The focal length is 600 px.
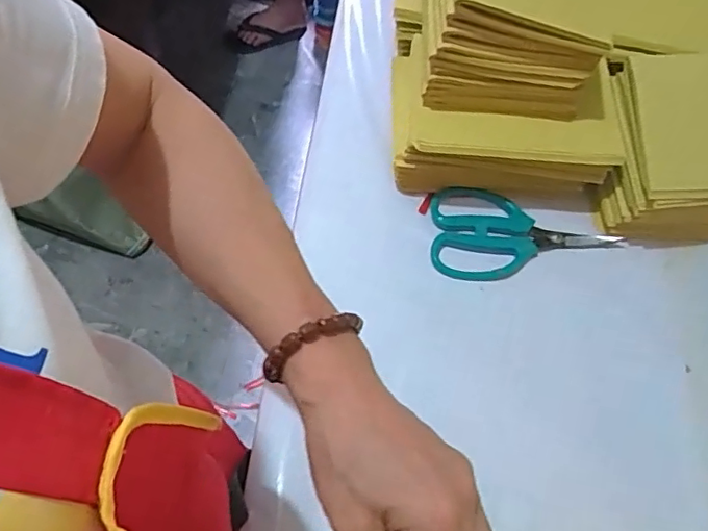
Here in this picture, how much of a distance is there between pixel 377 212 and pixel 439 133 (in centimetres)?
8.7

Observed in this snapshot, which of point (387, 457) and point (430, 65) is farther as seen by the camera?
point (430, 65)

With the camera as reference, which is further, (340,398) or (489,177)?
(489,177)

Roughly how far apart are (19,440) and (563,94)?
1.385 feet

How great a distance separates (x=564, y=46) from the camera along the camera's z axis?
1.361 ft

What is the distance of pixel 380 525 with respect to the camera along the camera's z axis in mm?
258

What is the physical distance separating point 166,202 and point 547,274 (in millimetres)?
303

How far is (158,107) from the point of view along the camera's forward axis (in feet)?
1.017

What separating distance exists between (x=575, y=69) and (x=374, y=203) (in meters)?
0.183

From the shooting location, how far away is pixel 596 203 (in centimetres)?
50.3

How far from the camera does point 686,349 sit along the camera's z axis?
44.9 cm

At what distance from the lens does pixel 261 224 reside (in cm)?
31.2

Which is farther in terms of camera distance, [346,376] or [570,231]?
[570,231]

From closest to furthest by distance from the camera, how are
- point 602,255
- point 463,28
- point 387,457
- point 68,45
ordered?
1. point 68,45
2. point 387,457
3. point 463,28
4. point 602,255

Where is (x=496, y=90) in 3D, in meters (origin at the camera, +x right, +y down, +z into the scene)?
(0.106, -0.131, 0.450)

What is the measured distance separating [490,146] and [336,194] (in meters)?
0.134

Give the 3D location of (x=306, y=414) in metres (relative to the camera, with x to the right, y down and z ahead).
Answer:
(-0.022, 0.068, 0.274)

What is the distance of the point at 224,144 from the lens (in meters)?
0.324

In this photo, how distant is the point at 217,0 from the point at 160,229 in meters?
1.921

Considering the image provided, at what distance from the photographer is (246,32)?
187.5 cm

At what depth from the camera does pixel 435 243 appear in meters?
0.486

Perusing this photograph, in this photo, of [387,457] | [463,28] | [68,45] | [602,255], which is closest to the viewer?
[68,45]

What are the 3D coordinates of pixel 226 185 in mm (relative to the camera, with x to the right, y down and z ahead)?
(-67, -42, 315)
